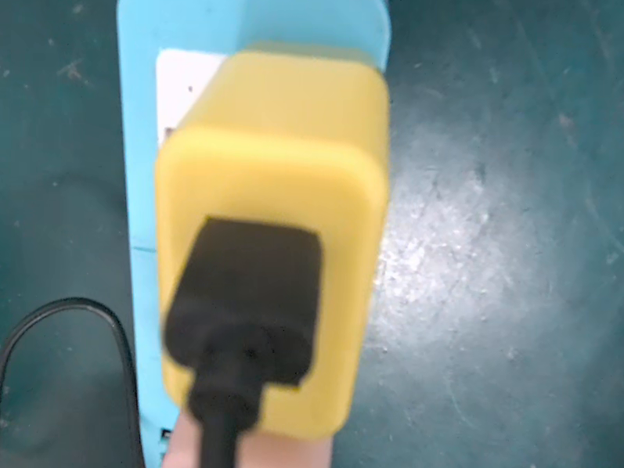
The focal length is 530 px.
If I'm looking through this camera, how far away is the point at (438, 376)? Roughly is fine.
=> 170 mm
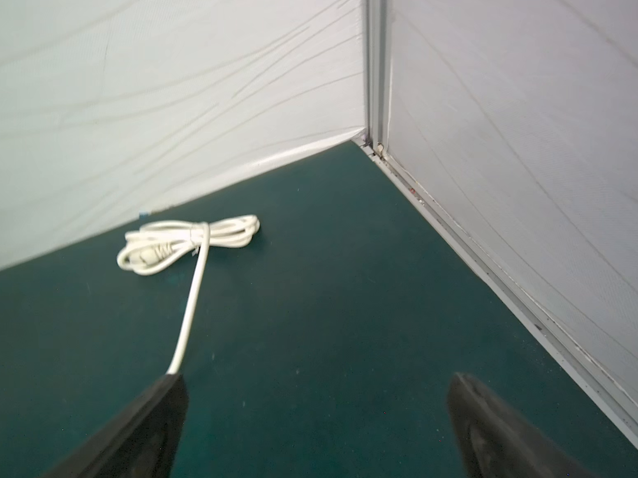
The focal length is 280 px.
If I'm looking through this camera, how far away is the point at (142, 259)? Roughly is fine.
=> 336 mm
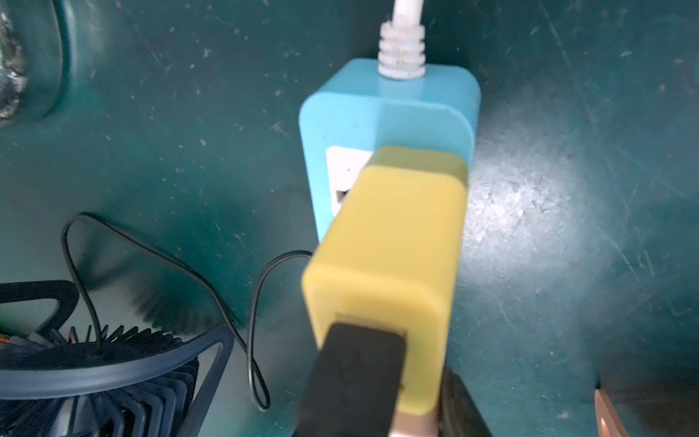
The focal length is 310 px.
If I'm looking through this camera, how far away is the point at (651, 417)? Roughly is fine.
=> 164 mm
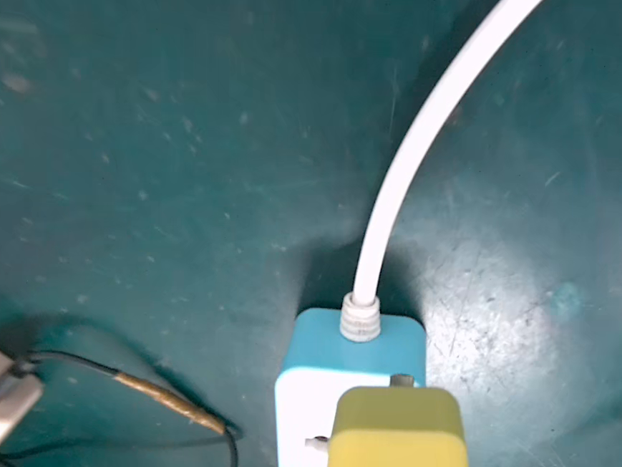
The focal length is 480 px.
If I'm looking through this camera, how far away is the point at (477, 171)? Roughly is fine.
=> 150 mm
